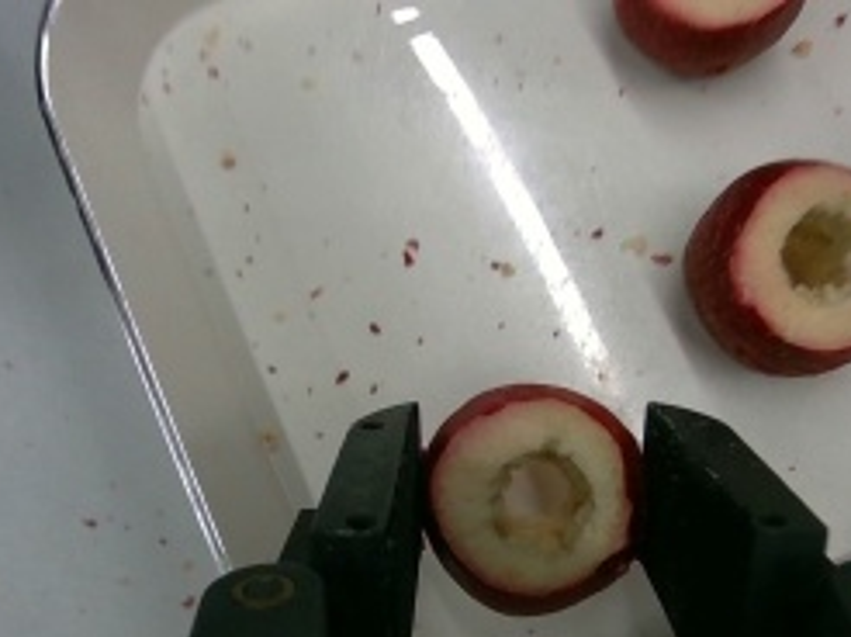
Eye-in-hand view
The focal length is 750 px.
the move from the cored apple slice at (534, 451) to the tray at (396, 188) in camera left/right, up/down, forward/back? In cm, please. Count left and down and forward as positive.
+2.0, -4.3, +4.6
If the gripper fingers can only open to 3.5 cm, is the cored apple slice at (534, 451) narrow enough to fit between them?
yes
